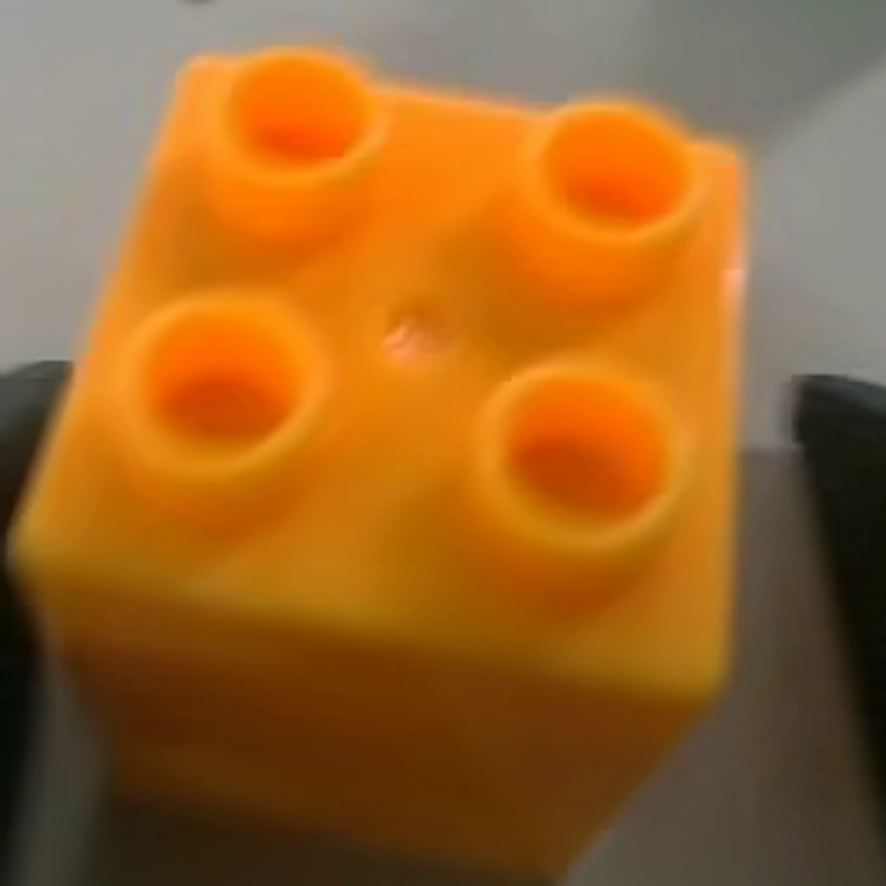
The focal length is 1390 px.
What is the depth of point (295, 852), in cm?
8.9
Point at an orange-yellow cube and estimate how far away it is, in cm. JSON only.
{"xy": [369, 544], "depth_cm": 6.8}
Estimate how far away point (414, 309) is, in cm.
7.6
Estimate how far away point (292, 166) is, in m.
0.082
